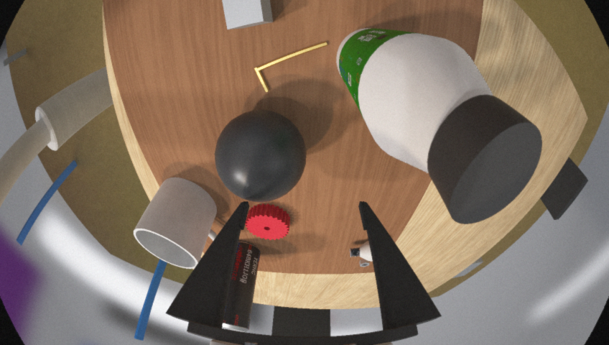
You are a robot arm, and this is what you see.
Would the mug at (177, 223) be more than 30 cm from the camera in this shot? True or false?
False.
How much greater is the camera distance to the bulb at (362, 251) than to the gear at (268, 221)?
3.7 cm.
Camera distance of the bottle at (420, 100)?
4.3 cm.
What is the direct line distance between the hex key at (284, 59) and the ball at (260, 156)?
7.2 cm.
